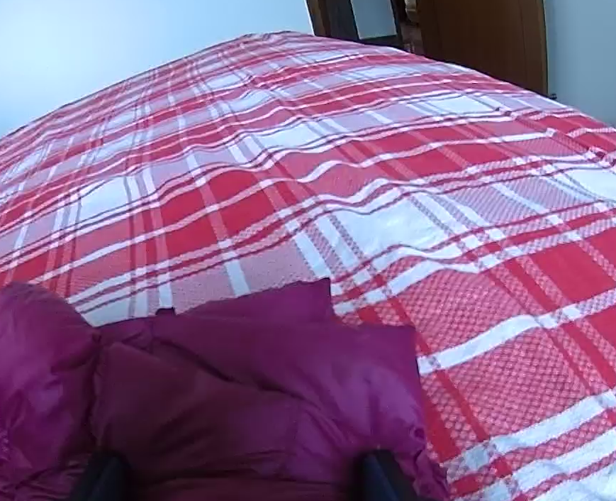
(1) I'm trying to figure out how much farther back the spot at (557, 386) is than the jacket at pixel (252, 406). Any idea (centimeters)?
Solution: approximately 2.3 centimeters
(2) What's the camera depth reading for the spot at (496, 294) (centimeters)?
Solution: approximately 16.6 centimeters
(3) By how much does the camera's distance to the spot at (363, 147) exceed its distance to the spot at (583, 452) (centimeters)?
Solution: approximately 19.9 centimeters
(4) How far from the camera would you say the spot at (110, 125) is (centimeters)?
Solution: approximately 57.3 centimeters
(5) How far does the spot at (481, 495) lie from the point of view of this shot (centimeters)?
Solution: approximately 10.4 centimeters
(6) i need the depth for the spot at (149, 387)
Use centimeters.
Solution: approximately 10.6 centimeters
